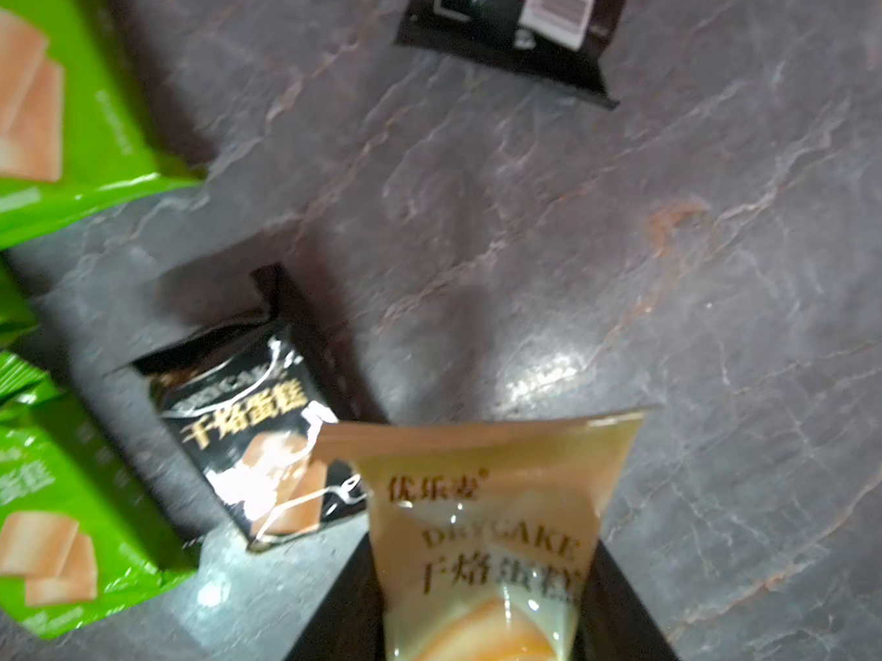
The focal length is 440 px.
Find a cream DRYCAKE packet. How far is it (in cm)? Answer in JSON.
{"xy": [489, 498], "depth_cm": 7.5}
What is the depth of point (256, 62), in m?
0.108
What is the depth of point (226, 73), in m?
0.108
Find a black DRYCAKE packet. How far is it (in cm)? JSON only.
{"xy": [245, 384], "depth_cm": 11.1}
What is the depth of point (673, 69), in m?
0.120
